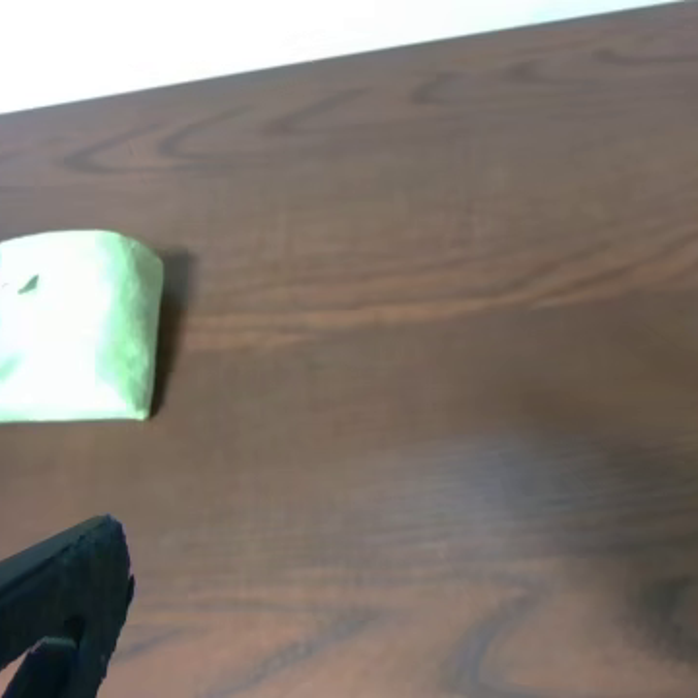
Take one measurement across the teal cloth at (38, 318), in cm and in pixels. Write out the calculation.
True size ~ 12.0 cm
Endpoints: (38, 235), (38, 419)
Size in the image = 419 - 235 = 184 px
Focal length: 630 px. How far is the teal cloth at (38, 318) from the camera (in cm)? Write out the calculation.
Depth = focal length * true size / size in the image = 630 * 12.0 / 184 = 41.1 cm
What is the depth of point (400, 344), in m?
0.413
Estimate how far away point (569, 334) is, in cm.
40.1
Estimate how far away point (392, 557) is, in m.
0.335
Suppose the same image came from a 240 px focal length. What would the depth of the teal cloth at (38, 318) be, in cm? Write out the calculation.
Depth = focal length * true size / size in the image = 240 * 12.0 / 184 = 15.7 cm
